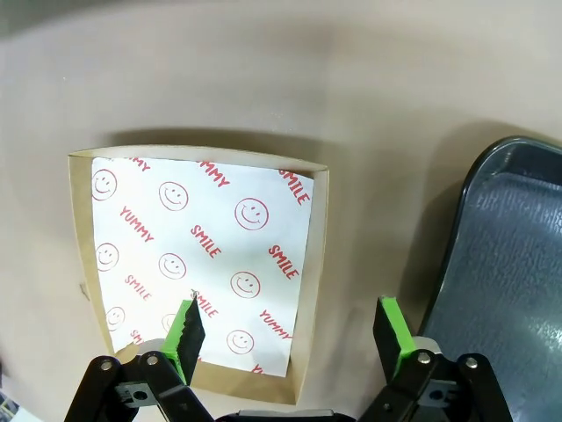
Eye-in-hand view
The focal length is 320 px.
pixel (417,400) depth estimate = 7 centimeters
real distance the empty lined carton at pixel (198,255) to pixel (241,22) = 12 centimeters
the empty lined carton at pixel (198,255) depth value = 17 centimeters
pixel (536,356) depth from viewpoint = 17 centimeters
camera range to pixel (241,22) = 13 centimeters
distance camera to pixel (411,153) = 14 centimeters
